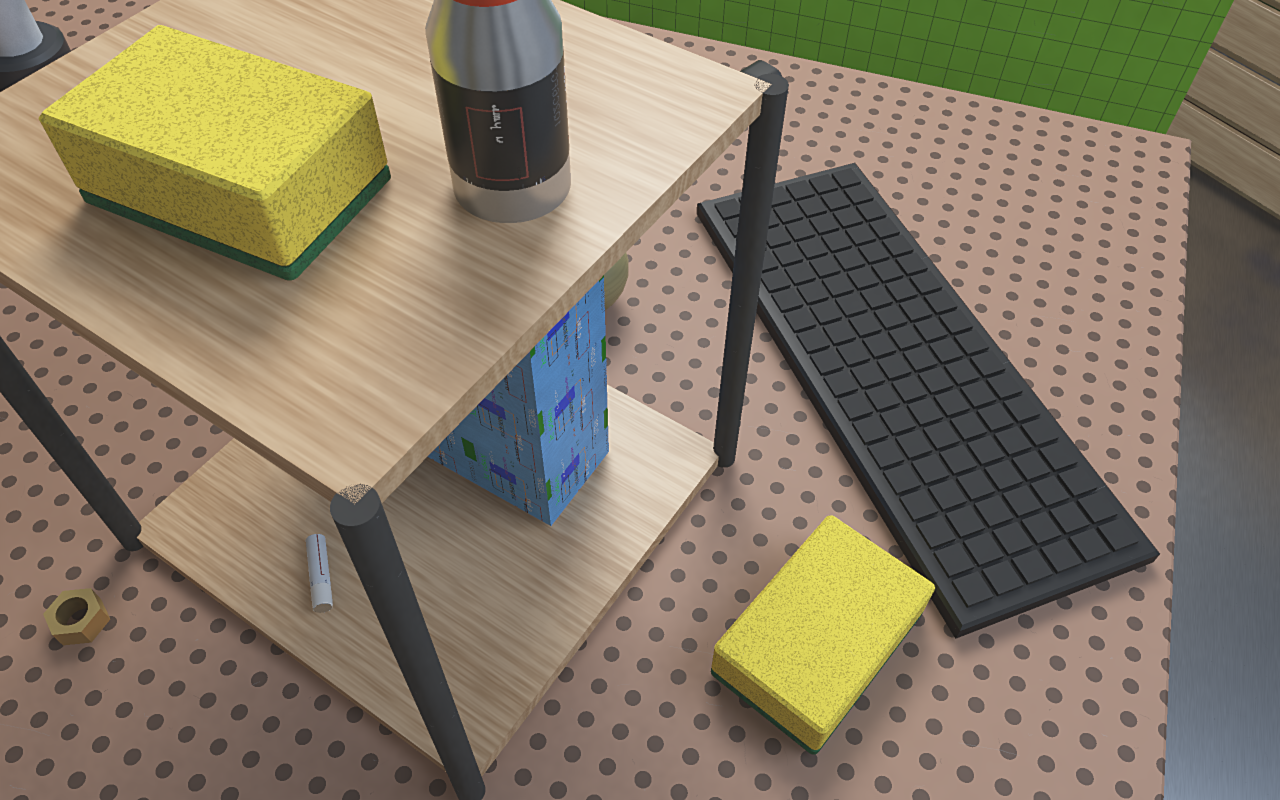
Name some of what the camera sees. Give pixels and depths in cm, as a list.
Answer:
- sponge [820,632]: 52.2 cm
- battery [319,573]: 55.5 cm

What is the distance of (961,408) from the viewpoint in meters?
0.630

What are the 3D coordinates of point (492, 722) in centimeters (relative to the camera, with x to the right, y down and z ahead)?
(-7.4, 16.2, 51.6)

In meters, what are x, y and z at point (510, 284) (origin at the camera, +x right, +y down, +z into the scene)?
(-0.044, -0.039, 0.346)

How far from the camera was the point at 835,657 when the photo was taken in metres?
0.514

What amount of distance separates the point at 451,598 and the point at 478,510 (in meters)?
0.056

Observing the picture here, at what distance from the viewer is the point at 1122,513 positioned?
58.9 centimetres

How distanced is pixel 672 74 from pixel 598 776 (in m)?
0.335

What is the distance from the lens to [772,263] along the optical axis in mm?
705

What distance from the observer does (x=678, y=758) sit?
516 millimetres

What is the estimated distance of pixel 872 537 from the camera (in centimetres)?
59.4

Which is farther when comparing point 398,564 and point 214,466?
point 214,466

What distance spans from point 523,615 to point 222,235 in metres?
0.281

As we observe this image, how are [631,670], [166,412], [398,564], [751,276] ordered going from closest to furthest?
1. [398,564]
2. [751,276]
3. [631,670]
4. [166,412]

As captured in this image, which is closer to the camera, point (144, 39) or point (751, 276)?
point (144, 39)

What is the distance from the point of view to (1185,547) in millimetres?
1532

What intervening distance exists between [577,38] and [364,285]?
6.22 inches

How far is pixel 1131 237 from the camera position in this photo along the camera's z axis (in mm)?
747
